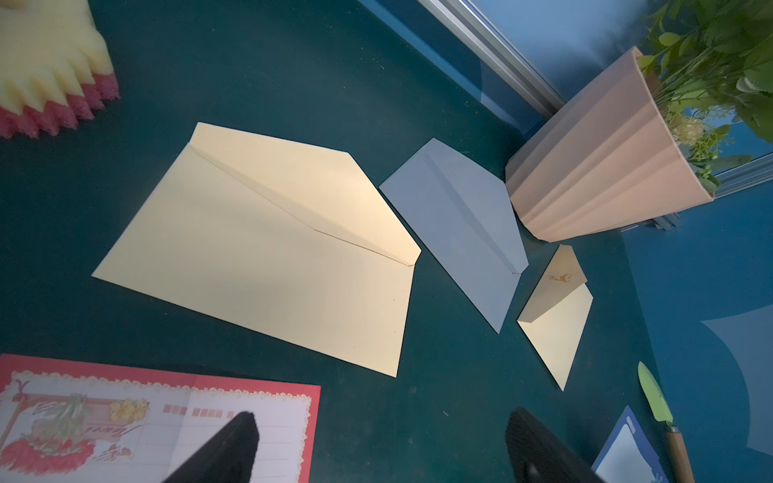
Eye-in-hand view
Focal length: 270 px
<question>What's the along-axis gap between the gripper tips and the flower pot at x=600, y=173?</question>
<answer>25.9 cm</answer>
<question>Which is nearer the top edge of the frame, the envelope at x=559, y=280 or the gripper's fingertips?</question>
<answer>the envelope at x=559, y=280</answer>
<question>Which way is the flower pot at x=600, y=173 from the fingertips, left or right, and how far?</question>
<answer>right 25.4 cm</answer>
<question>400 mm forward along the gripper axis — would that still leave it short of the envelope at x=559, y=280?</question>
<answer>no</answer>
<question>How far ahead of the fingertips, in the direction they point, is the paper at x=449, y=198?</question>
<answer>27.7 cm</answer>
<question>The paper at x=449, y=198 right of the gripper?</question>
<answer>yes</answer>
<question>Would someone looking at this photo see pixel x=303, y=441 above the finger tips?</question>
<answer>no</answer>
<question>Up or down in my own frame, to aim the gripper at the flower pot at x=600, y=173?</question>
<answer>up</answer>
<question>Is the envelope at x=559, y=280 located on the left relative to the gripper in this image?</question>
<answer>no</answer>
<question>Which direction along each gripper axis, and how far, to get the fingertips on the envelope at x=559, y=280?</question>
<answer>right 25.9 cm, down 11.6 cm, forward 27.4 cm</answer>
